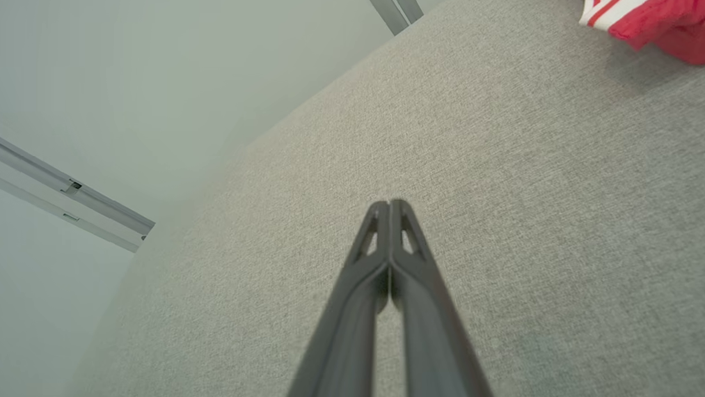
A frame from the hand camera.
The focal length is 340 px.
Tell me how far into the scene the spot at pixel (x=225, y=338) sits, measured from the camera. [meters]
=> The depth is 0.289 m.
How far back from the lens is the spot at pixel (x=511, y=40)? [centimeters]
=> About 24.7 cm from the camera.
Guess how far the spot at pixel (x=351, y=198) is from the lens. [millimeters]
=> I'd say 270 mm.
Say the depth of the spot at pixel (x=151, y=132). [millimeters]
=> I'd estimate 910 mm.
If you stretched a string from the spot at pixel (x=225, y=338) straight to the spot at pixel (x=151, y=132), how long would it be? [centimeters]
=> Looks like 79.9 cm.
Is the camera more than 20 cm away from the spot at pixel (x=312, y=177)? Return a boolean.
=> True
